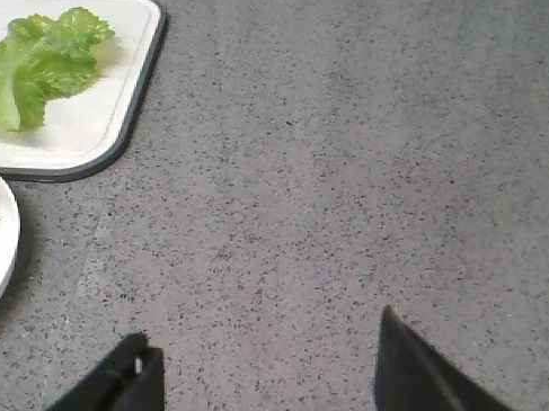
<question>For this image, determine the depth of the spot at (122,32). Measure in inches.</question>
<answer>19.6 inches</answer>
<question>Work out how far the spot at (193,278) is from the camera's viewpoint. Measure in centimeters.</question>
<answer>33.2 centimeters</answer>
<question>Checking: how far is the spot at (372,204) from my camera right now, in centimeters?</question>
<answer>37.5 centimeters</answer>
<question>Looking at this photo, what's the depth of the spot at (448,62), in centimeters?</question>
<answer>48.4 centimeters</answer>
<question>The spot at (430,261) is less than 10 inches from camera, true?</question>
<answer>No</answer>
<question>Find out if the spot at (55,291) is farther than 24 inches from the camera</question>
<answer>No</answer>
